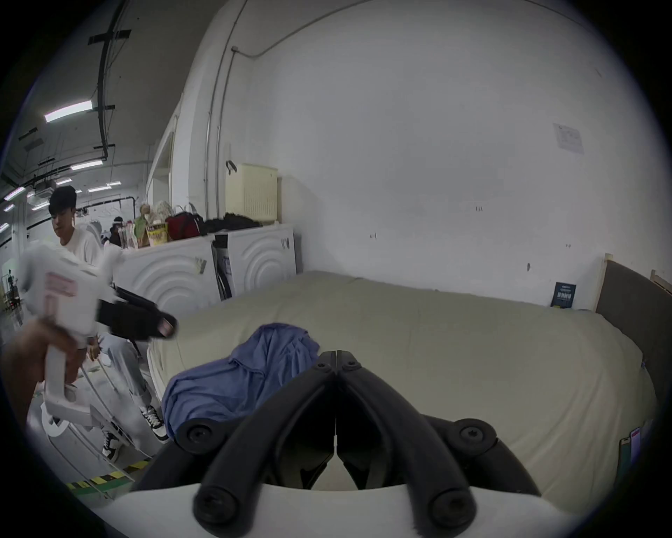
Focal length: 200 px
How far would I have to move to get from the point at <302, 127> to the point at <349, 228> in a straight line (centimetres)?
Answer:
95.8 centimetres
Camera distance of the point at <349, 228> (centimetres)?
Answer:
134.9 centimetres
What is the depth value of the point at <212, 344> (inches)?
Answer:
22.2 inches
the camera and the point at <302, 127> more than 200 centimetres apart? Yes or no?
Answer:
no
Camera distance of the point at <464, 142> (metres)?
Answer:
0.809 metres
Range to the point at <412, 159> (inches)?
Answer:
39.6 inches
